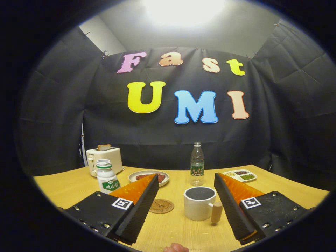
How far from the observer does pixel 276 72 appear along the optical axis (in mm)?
600

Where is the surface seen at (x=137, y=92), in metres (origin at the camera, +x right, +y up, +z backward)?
(-0.264, 0.314, -0.894)

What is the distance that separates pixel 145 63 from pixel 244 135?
1179 millimetres

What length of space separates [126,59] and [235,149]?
56.21 inches

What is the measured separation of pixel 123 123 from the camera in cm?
86.1

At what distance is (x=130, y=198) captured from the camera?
0.082 metres

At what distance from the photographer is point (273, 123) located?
720 mm

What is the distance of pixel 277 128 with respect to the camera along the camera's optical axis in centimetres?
67.5

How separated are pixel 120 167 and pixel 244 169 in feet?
2.323

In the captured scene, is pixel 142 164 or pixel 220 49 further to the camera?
pixel 220 49

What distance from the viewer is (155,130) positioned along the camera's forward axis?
85.0 cm

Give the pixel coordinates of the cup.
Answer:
(199,203)

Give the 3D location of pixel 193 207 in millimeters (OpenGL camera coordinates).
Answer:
(44, -201, -181)

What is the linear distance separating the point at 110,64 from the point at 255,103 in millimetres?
1543

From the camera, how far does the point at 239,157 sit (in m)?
0.790

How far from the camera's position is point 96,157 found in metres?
0.439

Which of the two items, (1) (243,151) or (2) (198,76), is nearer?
(1) (243,151)
